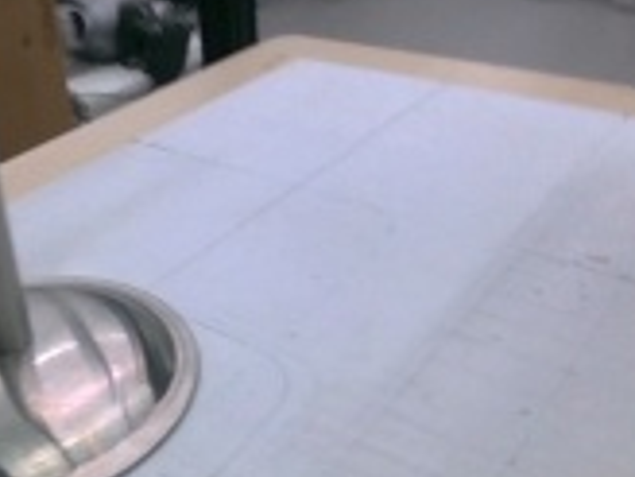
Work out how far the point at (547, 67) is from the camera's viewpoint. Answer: Measured from the camera, the point at (547, 67) is 268.9 cm away.
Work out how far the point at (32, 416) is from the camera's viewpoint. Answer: Measured from the camera, the point at (32, 416) is 31.0 cm away.
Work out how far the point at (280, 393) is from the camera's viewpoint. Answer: Measured from the camera, the point at (280, 393) is 33.4 cm away.
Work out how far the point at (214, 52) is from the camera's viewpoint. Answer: Measured from the camera, the point at (214, 52) is 159.3 cm away.
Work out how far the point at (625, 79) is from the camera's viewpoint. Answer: Measured from the camera, the point at (625, 79) is 260.2 cm away.
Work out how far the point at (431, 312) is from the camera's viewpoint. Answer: Measured from the camera, the point at (431, 312) is 38.2 cm away.
